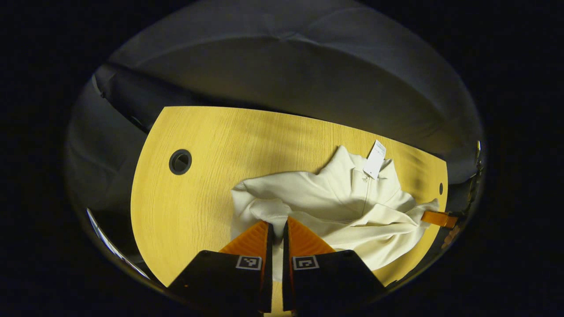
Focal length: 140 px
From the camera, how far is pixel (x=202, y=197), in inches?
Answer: Approximately 8.6 inches
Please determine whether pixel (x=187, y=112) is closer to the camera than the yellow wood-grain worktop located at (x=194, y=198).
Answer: Nope
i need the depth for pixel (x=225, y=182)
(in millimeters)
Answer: Approximately 230 millimeters
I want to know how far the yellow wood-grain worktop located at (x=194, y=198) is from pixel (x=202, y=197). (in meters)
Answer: Approximately 0.017 meters
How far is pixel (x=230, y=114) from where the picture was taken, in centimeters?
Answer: Approximately 27.8 centimeters
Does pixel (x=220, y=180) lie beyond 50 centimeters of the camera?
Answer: Nope
